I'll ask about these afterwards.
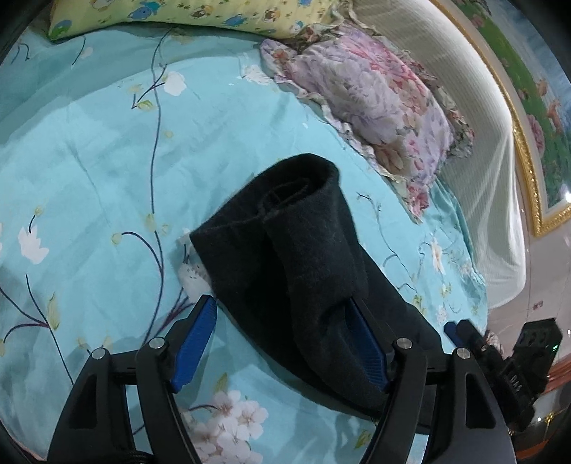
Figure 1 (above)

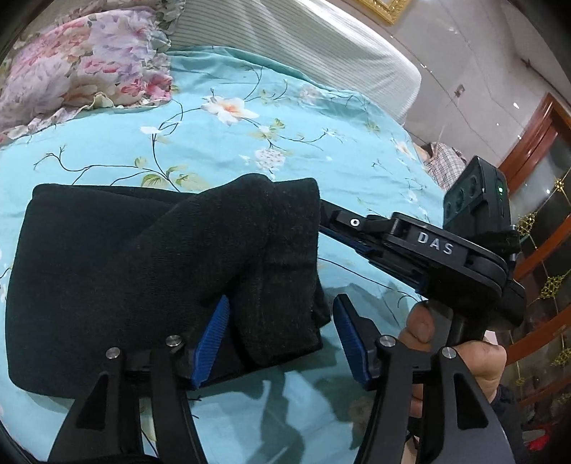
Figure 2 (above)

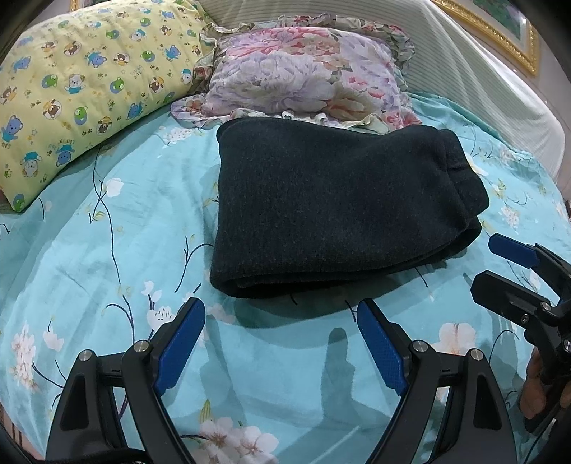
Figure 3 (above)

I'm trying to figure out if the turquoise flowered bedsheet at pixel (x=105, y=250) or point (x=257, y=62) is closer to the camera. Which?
the turquoise flowered bedsheet at pixel (x=105, y=250)
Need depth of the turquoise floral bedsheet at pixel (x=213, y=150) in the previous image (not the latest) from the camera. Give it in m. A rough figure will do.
0.27 m
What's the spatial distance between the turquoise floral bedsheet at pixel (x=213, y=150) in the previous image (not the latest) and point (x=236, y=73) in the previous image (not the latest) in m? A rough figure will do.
0.28 m
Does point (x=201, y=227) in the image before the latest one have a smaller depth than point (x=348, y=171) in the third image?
yep
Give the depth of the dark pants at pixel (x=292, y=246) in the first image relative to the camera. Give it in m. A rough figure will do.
0.11 m
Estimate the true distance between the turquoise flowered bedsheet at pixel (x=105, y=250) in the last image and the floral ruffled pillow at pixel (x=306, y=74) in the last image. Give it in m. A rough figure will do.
0.39 m
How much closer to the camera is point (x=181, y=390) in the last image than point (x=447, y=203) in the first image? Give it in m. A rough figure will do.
0.40 m
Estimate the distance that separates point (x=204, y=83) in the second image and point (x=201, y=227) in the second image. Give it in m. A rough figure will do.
0.42 m
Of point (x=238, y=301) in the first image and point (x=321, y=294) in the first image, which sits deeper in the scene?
point (x=238, y=301) in the first image
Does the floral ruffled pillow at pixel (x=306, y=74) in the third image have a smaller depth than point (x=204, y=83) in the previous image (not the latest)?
yep
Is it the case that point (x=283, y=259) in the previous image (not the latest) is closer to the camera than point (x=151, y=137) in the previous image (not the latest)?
yep
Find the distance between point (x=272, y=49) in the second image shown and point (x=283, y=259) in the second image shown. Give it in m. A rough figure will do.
0.55 m
